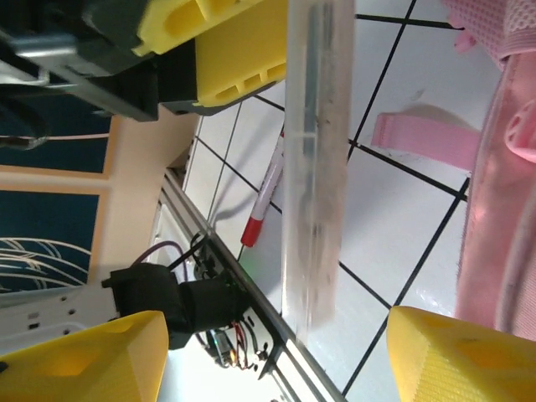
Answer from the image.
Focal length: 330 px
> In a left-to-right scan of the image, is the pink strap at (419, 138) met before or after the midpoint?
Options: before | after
after
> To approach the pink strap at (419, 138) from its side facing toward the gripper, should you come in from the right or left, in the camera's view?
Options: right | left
left
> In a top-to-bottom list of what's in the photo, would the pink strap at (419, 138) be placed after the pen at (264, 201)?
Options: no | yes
no
